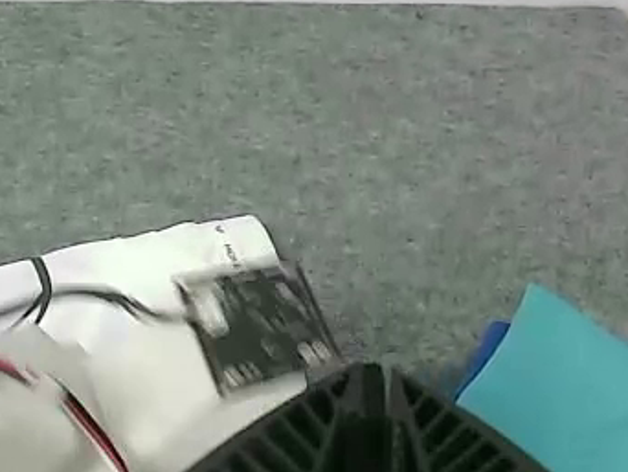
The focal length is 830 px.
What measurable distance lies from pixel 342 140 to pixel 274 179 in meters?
0.055

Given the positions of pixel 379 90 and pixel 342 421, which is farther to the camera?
pixel 379 90

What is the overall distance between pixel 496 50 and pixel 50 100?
0.983ft

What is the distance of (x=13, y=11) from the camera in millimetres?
559

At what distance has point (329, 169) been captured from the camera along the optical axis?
1.653 ft

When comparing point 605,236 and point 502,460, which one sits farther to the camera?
point 605,236

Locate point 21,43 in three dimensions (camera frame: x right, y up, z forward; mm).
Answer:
(-176, 117, 543)

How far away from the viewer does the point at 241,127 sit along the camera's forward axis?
0.517 metres

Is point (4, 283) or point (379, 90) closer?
point (4, 283)

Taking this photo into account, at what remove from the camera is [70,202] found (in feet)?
1.538

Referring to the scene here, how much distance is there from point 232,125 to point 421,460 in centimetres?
42.5

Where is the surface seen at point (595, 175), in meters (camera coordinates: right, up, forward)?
(0.184, 0.040, 0.526)

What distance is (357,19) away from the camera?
595 millimetres

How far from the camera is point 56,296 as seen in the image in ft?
1.404

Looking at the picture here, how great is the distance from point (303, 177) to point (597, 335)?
0.667 ft

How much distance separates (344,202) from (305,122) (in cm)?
6.9

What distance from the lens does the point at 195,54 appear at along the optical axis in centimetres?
55.4

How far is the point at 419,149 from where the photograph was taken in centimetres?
52.2

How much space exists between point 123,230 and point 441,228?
0.175 m

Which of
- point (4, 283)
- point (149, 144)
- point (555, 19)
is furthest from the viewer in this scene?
point (555, 19)

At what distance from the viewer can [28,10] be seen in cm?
56.2

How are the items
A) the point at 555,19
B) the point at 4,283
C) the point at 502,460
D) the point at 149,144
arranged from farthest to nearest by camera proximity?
the point at 555,19
the point at 149,144
the point at 4,283
the point at 502,460

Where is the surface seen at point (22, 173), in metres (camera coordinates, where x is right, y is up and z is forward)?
(-0.155, 0.033, 0.479)
